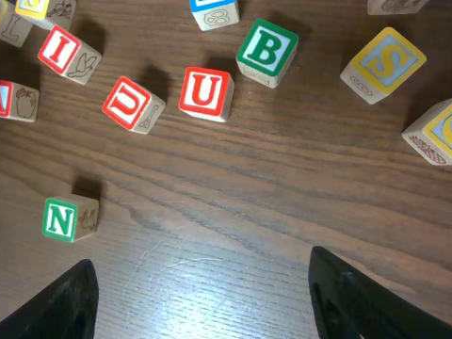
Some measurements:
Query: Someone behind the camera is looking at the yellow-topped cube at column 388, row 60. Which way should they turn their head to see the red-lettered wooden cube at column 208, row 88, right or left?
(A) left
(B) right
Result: A
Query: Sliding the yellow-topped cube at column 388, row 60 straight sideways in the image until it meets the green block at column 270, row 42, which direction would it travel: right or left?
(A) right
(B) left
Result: B
